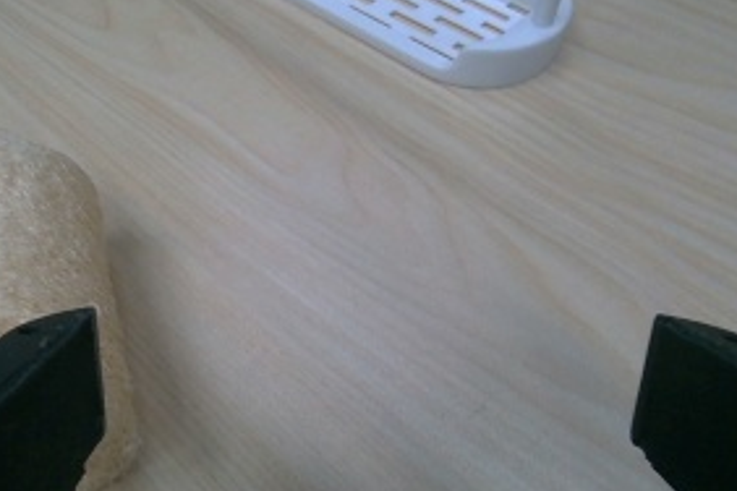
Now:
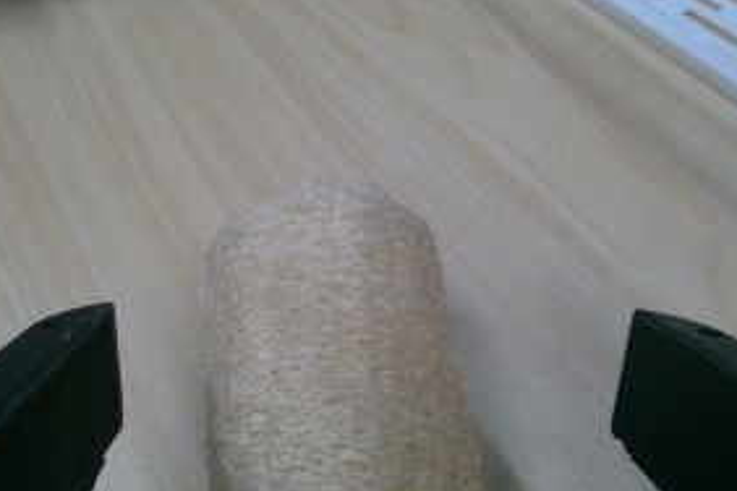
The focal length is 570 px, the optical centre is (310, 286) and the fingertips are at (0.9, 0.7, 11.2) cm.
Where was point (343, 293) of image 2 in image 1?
out of view
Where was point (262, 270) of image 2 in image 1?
out of view
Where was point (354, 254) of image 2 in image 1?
out of view
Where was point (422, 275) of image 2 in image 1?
[49, 189]
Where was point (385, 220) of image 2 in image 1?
[9, 151]
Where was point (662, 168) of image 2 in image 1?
[312, 101]
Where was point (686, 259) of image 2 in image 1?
[325, 164]
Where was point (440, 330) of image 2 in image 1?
[84, 235]
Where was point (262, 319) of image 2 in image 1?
out of view
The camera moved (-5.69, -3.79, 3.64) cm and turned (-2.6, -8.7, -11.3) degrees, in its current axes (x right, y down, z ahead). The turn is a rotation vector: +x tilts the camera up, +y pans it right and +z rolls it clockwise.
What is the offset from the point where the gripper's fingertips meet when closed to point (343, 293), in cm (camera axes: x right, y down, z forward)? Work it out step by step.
In image 1: out of view, so can't triangulate
Depth ≈ 9.7 cm
Right of the camera = (x − centre x) × depth ÷ focal length = (343 − 310) × 9.7 ÷ 570 = 0.6 cm
Down from the camera = (y − centre y) × depth ÷ focal length = (293 − 286) × 9.7 ÷ 570 = 0.1 cm
From the fingertips = (right, down, depth) − fingertips = (0.6, 0.1, 9.7) − (0.9, 0.7, 11.2) = (-0.3, -0.6, -1.5) cm
If I closed now, would that point be between the fingertips? yes
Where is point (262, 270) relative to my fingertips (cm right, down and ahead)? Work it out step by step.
In image 1: out of view, so can't triangulate
Depth ≈ 10.1 cm
Right of the camera = (x − centre x) × depth ÷ focal length = (262 − 310) × 10.1 ÷ 570 = -0.9 cm
Down from the camera = (y − centre y) × depth ÷ focal length = (270 − 286) × 10.1 ÷ 570 = -0.3 cm
From the fingertips = (right, down, depth) − fingertips = (-0.9, -0.3, 10.1) − (0.9, 0.7, 11.2) = (-1.8, -1.0, -1.1) cm
If I closed now, would that point be between the fingertips? maybe
